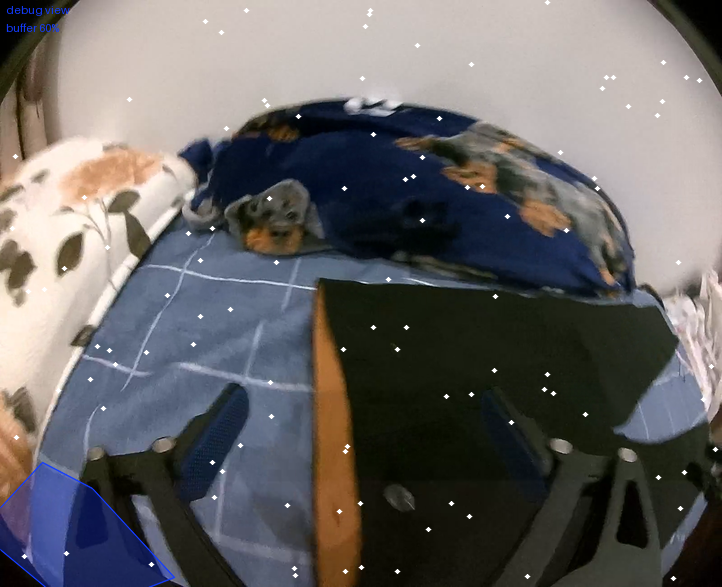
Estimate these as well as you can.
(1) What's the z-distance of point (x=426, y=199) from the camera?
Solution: 10.6 inches
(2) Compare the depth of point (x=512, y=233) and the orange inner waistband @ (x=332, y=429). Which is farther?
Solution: point (x=512, y=233)
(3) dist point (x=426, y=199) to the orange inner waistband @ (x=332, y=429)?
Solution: 9.1 inches
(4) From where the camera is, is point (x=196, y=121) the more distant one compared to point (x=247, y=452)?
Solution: yes
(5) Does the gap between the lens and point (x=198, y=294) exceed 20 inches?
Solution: no
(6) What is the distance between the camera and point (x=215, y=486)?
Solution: 5.5 inches
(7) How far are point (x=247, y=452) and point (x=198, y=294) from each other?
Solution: 6.4 inches
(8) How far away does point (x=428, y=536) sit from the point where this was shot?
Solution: 4.9 inches
